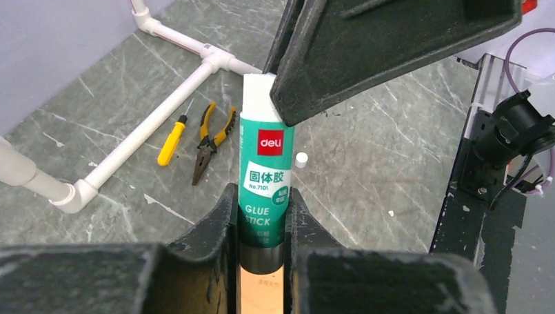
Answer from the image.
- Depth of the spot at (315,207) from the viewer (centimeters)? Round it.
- 48 cm
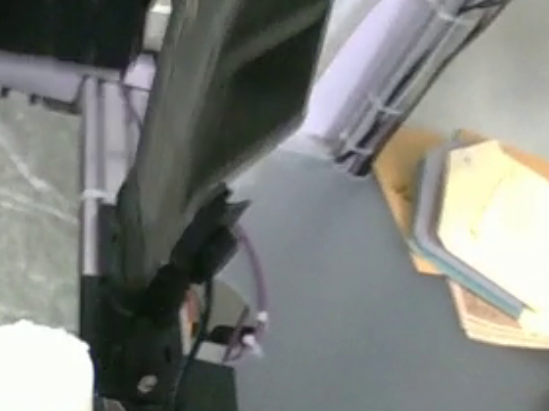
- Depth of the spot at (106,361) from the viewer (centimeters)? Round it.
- 62 cm
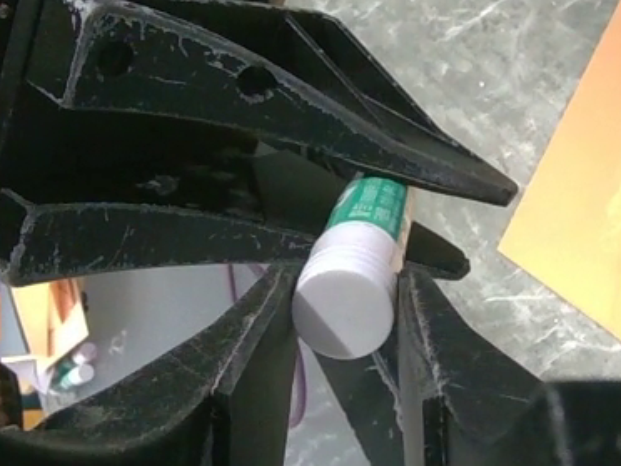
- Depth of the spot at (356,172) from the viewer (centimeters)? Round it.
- 20 cm
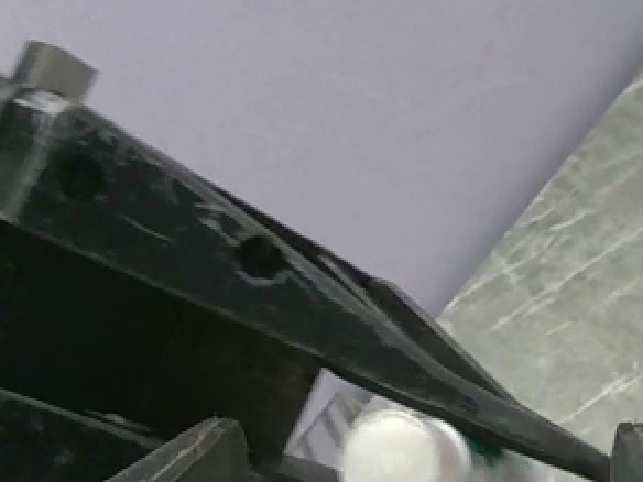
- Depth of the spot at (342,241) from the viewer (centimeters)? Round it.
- 72 cm
